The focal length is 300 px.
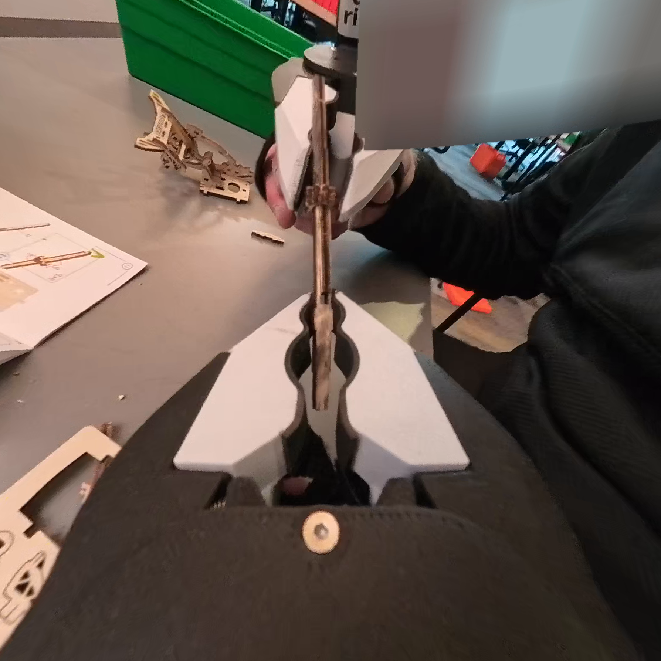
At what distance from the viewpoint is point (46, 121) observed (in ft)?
0.884

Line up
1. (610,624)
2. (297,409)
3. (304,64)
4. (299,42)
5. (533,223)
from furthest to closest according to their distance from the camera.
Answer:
(299,42) > (533,223) > (304,64) > (297,409) > (610,624)

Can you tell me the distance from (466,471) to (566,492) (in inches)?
5.60

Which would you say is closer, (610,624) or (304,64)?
(610,624)

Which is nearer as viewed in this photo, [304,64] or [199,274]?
[304,64]

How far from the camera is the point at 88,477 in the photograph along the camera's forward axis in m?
0.136

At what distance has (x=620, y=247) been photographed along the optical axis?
0.191 meters

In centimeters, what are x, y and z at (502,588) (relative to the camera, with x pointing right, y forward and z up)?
(2.5, 4.4, -3.7)

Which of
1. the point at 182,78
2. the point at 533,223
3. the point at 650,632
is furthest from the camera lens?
the point at 182,78

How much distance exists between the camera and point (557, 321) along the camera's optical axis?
0.713ft

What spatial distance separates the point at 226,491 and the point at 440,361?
10.47 inches

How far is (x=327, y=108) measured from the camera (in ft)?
0.511

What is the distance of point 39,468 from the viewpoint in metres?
0.124

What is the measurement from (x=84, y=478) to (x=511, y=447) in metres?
0.173

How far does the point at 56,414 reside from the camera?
0.144 m

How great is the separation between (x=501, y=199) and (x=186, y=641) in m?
4.691

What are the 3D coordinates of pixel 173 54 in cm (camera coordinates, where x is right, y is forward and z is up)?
(-20.0, 36.6, 34.9)

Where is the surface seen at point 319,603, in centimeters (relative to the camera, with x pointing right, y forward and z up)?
(-0.2, 4.2, -3.8)

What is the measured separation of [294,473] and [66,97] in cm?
44.0

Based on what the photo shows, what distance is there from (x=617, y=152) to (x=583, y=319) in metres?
0.144

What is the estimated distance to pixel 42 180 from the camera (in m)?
0.226

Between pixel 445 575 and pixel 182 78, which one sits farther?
pixel 182 78

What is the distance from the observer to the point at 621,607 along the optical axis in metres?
0.136
